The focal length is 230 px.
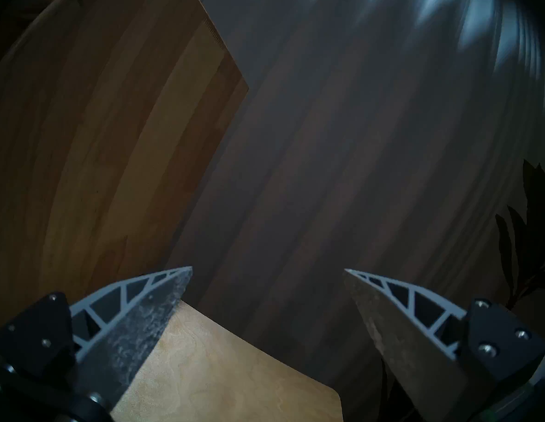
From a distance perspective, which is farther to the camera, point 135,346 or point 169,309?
point 169,309

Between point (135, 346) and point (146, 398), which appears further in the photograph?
point (146, 398)

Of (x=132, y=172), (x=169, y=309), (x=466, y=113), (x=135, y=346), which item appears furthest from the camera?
(x=466, y=113)

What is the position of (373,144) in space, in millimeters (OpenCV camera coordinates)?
(386, -253, 829)

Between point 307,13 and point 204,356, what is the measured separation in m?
1.189

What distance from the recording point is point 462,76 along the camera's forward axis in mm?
771

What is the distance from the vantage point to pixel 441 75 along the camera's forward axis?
0.782m

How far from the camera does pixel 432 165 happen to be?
0.814 m

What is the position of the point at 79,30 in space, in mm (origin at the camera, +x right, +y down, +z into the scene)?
(-121, -113, 101)

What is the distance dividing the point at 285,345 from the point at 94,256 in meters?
0.902

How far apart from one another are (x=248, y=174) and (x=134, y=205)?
62.1 cm

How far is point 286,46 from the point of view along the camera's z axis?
2.736 feet

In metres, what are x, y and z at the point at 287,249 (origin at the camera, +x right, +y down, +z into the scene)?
(0.058, 0.154, 0.885)

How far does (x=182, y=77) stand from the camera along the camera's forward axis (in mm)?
220

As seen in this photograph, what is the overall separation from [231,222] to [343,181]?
466mm

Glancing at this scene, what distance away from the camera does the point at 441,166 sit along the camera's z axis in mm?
810

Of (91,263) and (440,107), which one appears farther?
(440,107)

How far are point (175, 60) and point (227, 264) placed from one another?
80.4cm

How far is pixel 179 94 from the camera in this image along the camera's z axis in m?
0.233

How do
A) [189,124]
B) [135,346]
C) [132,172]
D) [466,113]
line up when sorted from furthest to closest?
[466,113] > [189,124] > [132,172] > [135,346]

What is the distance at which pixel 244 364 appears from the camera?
335mm

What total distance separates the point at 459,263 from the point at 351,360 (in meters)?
0.615

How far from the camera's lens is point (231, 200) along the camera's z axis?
88.2cm
